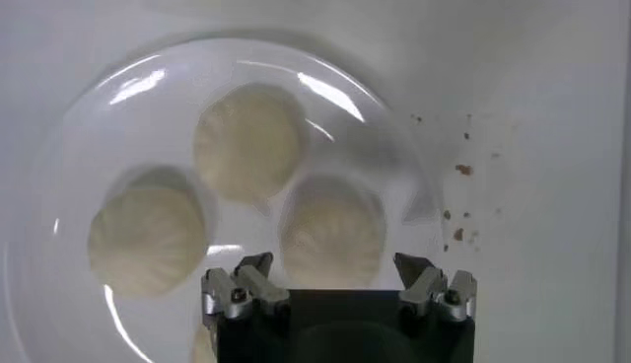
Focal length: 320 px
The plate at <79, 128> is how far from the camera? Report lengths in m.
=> The depth is 0.234m.
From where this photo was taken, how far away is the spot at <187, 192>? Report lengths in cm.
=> Looks like 25.2cm.
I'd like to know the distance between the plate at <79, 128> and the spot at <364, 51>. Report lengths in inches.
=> roughly 8.9in
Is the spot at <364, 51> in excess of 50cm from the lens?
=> no
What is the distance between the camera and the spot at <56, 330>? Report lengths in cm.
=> About 24.1cm from the camera.
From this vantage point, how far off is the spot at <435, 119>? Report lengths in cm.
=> Its depth is about 27.1cm.
